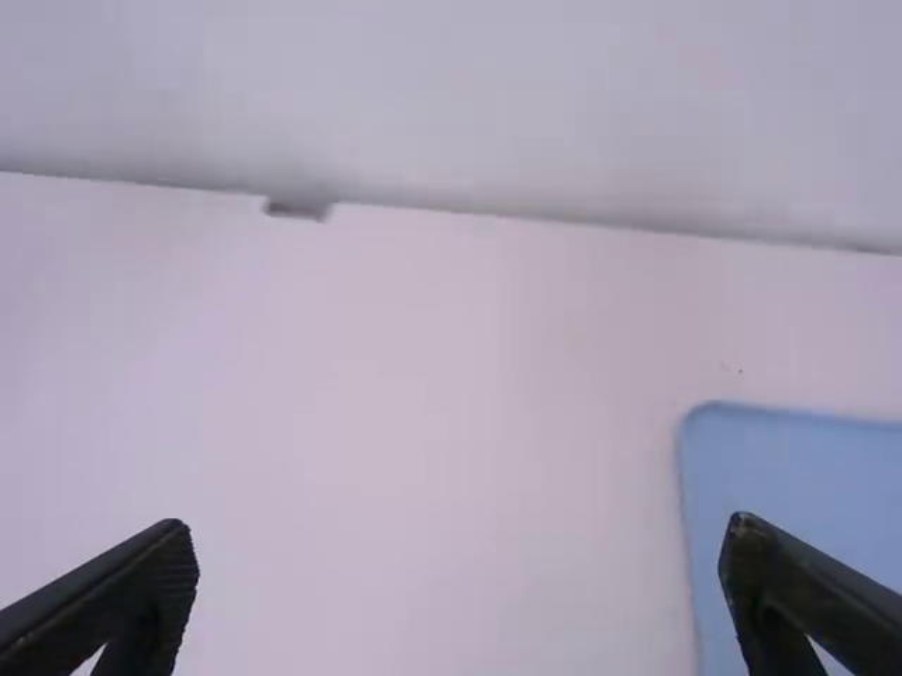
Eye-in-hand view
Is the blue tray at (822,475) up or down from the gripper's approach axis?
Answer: down
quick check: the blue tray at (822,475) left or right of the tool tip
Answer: right
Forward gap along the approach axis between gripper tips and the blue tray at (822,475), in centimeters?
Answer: 23.7
